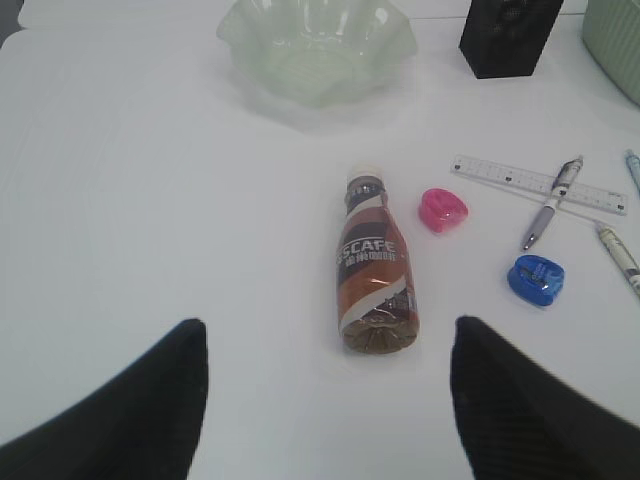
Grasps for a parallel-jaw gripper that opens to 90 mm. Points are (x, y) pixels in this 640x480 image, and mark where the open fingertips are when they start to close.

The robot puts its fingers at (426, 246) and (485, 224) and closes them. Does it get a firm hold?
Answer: No

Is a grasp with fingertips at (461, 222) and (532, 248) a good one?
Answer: No

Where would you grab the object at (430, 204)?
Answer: [[408, 202], [476, 226]]

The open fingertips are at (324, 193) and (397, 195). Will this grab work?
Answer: No

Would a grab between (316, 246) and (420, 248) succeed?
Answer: Yes

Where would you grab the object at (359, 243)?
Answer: [[322, 246], [413, 246]]

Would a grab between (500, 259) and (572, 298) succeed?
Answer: Yes

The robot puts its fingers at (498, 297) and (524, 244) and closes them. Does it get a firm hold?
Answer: No

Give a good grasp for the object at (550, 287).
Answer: [[499, 261], [567, 305]]

